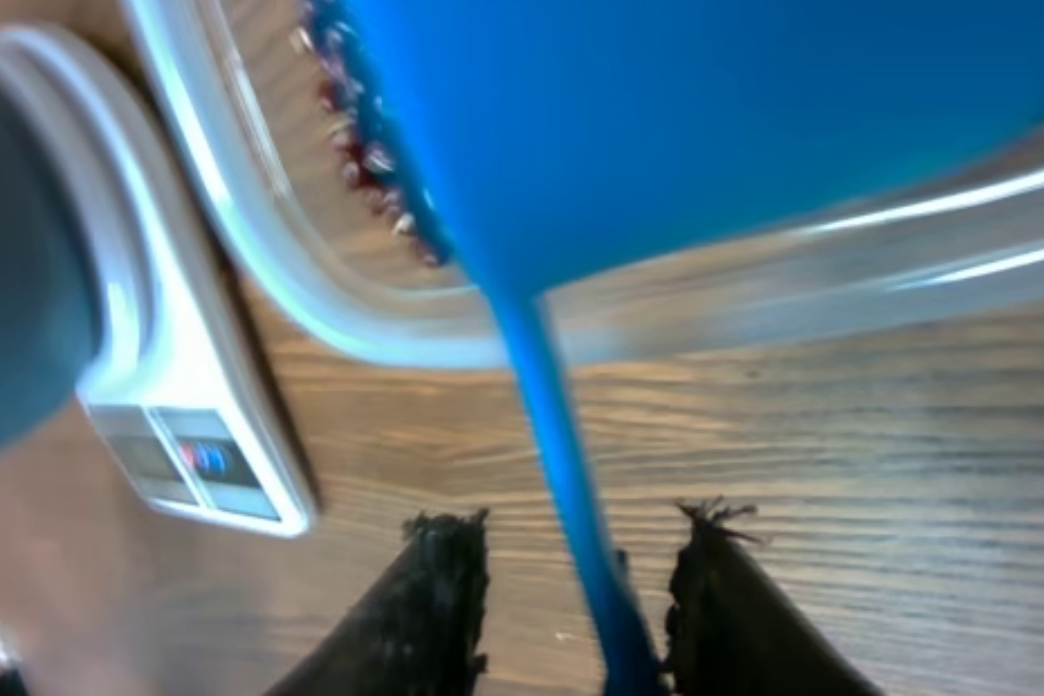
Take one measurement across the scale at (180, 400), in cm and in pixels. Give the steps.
Physical size ≈ 21.4 cm
Edges: (39, 28), (228, 526)
Size in the image = √((228 - 39)² + (526 - 28)²) = 533 px
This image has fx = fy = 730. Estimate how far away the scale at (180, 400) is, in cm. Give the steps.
Distance = focal length × physical size / size in the image = 730 × 21.4 / 533 = 29.3 cm
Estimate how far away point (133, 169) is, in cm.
25.5
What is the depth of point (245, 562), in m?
0.365
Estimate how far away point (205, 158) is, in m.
0.126
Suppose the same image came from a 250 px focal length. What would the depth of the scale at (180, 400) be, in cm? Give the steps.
Distance = focal length × physical size / size in the image = 250 × 21.4 / 533 = 10.0 cm
